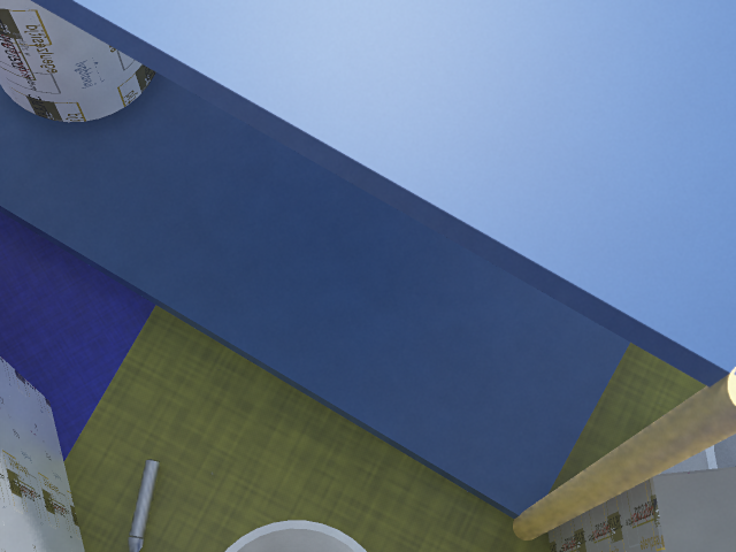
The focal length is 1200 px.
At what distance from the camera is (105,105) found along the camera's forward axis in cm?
53.5

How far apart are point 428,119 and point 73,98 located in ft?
0.986

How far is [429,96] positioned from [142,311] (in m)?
0.307

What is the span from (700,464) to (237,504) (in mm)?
198

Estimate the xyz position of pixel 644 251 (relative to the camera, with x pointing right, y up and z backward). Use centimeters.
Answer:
(5.8, 0.5, -25.1)

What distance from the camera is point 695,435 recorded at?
27.1 cm

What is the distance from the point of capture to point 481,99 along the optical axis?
0.260 metres

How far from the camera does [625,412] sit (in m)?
0.534

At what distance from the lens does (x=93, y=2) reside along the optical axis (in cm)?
26.4

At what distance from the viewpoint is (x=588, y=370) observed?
52.4 cm

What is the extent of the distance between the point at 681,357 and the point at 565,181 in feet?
0.145

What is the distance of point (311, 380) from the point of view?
0.518 metres

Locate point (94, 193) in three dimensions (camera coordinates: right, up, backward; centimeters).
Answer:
(-12.3, 3.7, -54.0)

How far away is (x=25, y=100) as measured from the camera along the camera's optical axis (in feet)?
1.745

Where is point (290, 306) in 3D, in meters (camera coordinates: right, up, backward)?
(-0.034, -0.013, -0.528)

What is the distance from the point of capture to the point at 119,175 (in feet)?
1.782

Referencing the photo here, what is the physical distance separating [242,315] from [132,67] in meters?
0.118

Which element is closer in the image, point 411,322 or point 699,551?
point 699,551

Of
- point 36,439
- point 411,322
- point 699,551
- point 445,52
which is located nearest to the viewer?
point 445,52

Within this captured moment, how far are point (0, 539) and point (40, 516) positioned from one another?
2.79 inches

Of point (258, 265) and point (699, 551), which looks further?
point (258, 265)

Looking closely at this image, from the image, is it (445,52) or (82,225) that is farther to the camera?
(82,225)

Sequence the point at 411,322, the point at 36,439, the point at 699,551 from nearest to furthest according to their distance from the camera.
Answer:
the point at 699,551 → the point at 36,439 → the point at 411,322
